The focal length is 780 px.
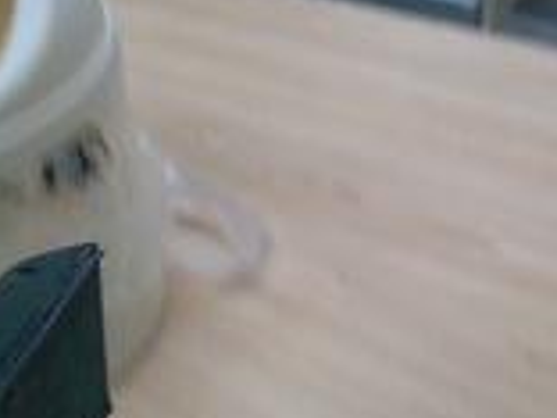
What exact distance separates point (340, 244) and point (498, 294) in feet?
0.251

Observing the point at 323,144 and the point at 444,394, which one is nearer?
the point at 444,394

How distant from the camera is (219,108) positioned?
1.542 ft

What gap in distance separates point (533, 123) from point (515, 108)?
16mm

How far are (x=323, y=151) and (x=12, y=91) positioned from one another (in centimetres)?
22.8

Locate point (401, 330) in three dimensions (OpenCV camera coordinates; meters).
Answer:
(0.052, 0.052, 0.327)

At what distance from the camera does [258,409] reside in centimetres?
30.3

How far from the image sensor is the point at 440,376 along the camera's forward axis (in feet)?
1.007

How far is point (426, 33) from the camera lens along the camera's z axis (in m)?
0.518

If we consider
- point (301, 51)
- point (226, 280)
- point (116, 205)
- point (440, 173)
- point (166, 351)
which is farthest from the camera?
point (301, 51)

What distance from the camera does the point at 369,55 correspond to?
504mm

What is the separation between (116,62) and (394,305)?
0.515 feet

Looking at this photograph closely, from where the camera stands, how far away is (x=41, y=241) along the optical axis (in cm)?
25.0

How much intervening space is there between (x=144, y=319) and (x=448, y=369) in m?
0.126

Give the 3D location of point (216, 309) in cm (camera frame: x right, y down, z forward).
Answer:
(-2.8, 4.5, 34.6)

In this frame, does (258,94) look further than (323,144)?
Yes

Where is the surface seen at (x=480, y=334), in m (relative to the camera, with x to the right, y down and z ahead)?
(0.084, 0.053, 0.322)

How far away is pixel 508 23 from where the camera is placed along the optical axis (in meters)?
1.713

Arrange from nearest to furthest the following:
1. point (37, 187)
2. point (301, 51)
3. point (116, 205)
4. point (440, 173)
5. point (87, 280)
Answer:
point (87, 280) < point (37, 187) < point (116, 205) < point (440, 173) < point (301, 51)

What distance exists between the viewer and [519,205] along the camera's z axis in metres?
0.381

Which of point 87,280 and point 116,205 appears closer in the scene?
point 87,280

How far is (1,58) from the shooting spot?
0.744 feet

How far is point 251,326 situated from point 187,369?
1.33 inches
